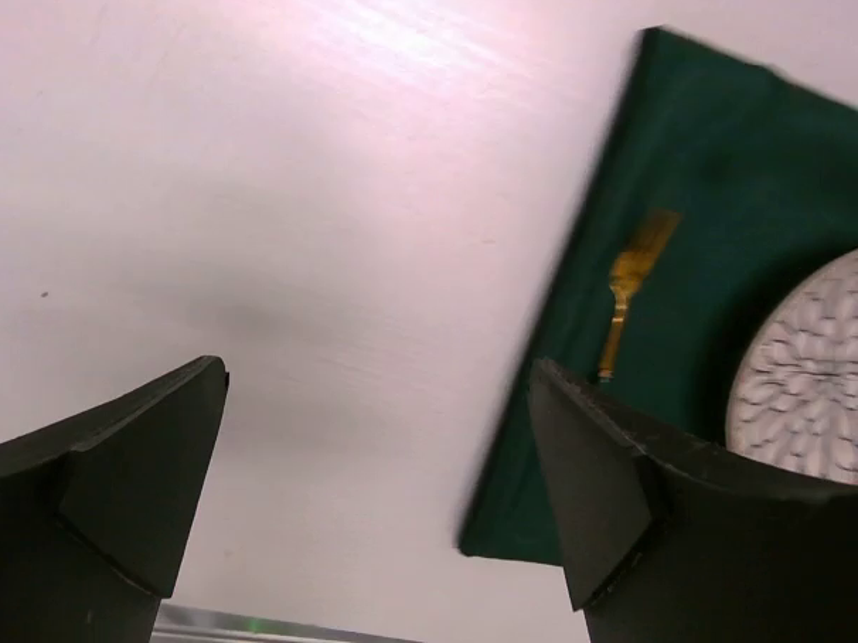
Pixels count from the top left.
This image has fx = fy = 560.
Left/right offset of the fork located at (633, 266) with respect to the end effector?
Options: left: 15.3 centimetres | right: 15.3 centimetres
right: 15.3 centimetres
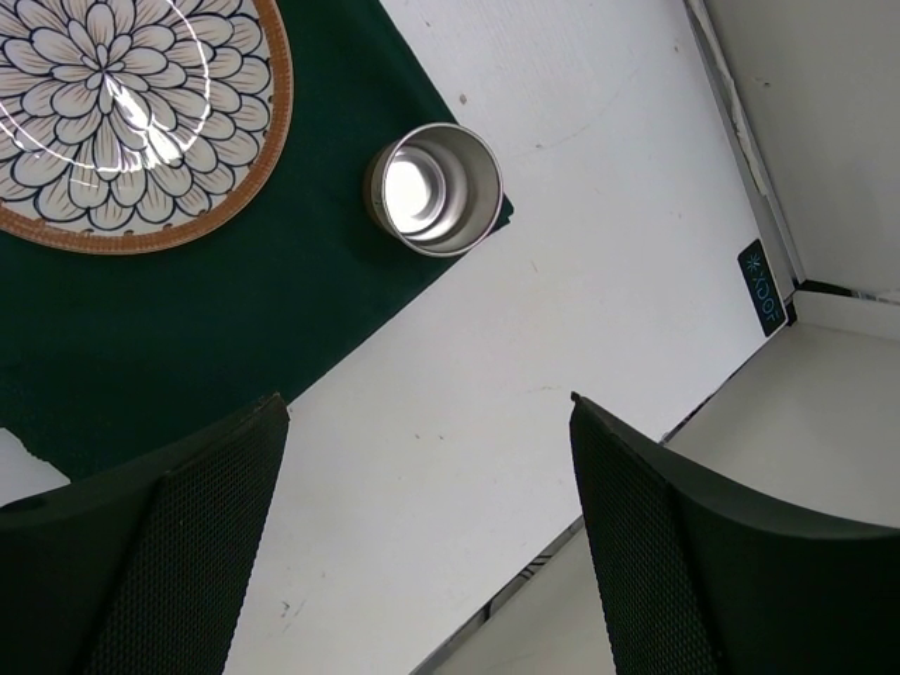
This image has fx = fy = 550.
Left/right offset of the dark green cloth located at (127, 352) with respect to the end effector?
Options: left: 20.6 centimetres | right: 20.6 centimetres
left: 20.6 centimetres
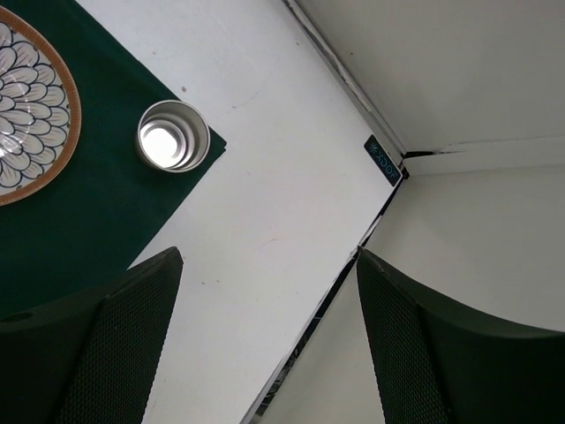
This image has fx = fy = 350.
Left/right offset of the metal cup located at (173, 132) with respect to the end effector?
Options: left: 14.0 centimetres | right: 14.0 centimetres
left: 14.0 centimetres
